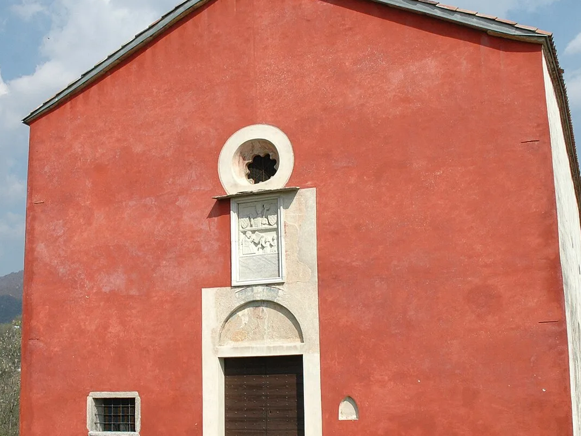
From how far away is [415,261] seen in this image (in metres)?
12.7

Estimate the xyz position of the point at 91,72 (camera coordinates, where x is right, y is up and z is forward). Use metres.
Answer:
(-4.18, 3.06, 15.80)

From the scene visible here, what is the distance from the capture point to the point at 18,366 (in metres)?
44.5

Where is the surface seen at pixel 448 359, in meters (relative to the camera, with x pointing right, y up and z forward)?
(2.51, -2.25, 12.18)

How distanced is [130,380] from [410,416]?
212 inches

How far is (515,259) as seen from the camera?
12.2m

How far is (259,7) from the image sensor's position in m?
14.8

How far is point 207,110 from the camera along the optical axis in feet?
48.4

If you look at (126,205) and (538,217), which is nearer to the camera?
(538,217)

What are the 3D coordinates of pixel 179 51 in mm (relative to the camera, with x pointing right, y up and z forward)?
(-2236, 3333, 15279)

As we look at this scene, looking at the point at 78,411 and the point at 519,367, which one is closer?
the point at 519,367

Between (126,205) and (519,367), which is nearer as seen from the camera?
(519,367)

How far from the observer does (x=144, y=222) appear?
48.4 feet

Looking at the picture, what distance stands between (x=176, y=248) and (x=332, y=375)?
3.90 m

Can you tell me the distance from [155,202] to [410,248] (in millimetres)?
5104

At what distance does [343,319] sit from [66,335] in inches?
229

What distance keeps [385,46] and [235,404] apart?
6.95 meters

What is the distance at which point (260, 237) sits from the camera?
13917 millimetres

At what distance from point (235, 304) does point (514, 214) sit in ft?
16.4

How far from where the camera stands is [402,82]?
1340 centimetres

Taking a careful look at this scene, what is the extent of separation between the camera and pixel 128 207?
49.2 ft
